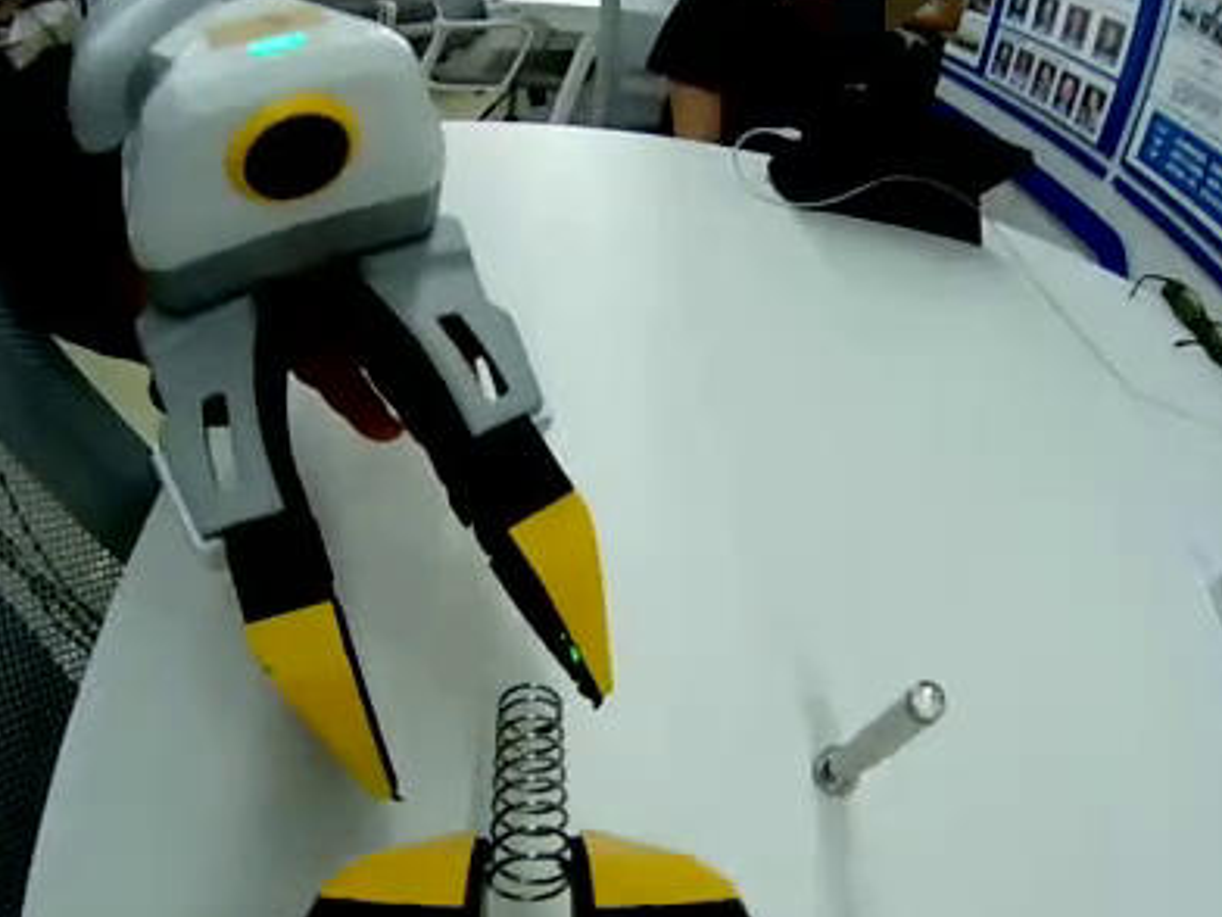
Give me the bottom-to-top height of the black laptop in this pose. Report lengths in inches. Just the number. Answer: 4
